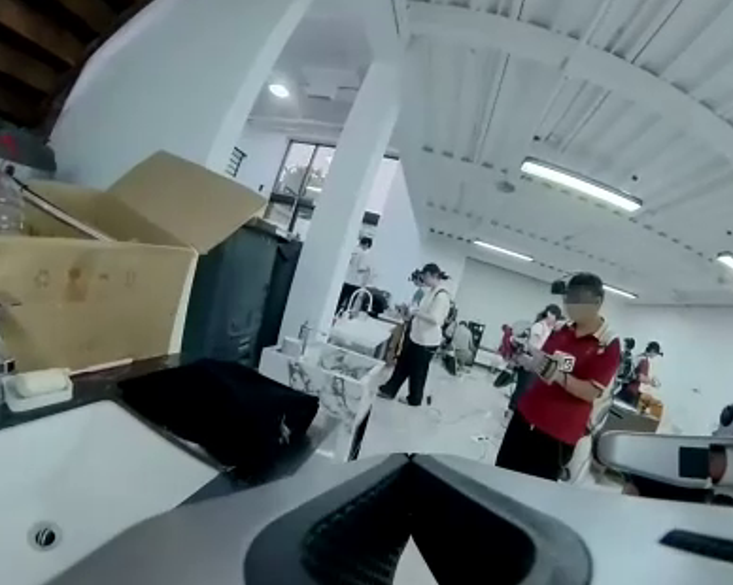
Which is the more distant of the spot at (363, 402) and the spot at (492, 446)? Reply in plain English.
The spot at (492, 446) is farther.
Which is at less depth: the spot at (446, 251) or the spot at (259, 263)? Reply in plain English.
The spot at (259, 263) is nearer.
Is the spot at (180, 280) nearer the camera than the spot at (206, 159) is? Answer yes or no.
yes
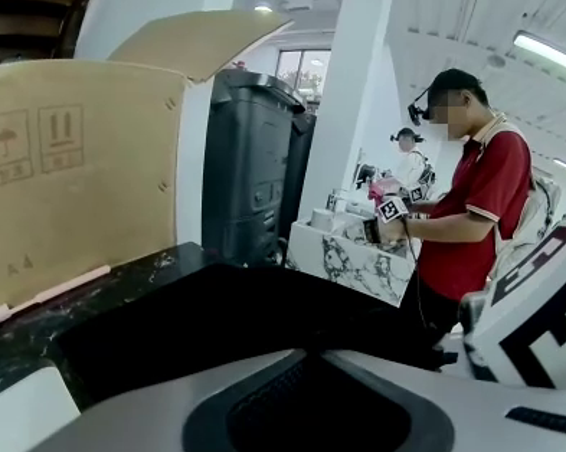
Which is the more distant of the spot at (311, 125) and the spot at (342, 78)? Reply in plain English.
The spot at (311, 125) is farther.
Which is at less depth: the spot at (287, 173) or the spot at (347, 151)? Reply in plain English.
The spot at (347, 151) is nearer.
Is the spot at (166, 205) nearer the camera than the spot at (297, 268) is? Answer yes or no.
yes
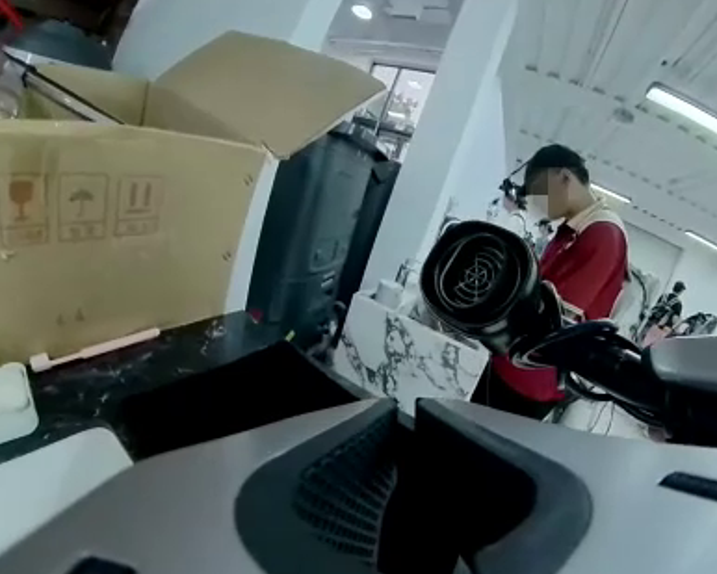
Which is the more distant of the spot at (530, 51) and the spot at (597, 52)? Reply in plain English.
The spot at (530, 51) is farther.
Which is at less depth: the spot at (391, 260) or the spot at (214, 45)? Reply in plain English.
The spot at (214, 45) is nearer.
Is the spot at (392, 324) nearer the camera than the spot at (179, 357) is? Answer yes or no.
no
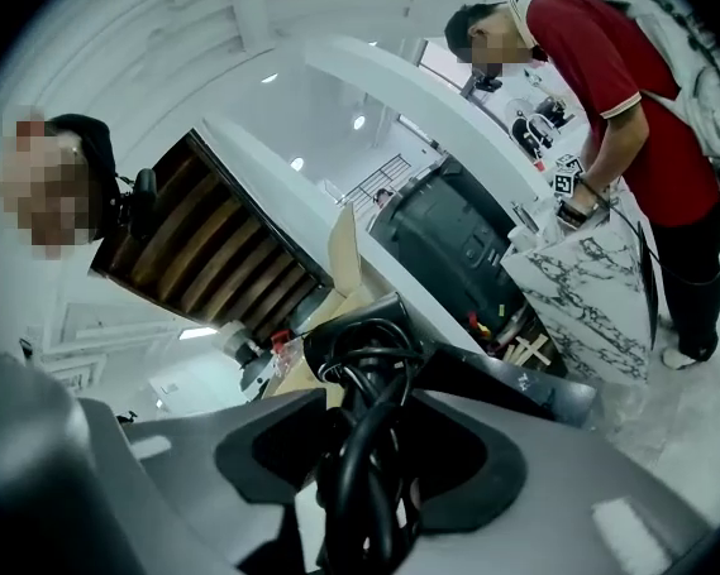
Which is the more distant of the spot at (387, 207) and the spot at (232, 166)? Reply in plain English.
The spot at (232, 166) is farther.
Which is at less depth: the spot at (358, 130) or the spot at (487, 372)? Reply in plain English.
The spot at (487, 372) is nearer.
Is the spot at (305, 310) nearer the camera than the spot at (434, 207) is? Answer yes or no.
no
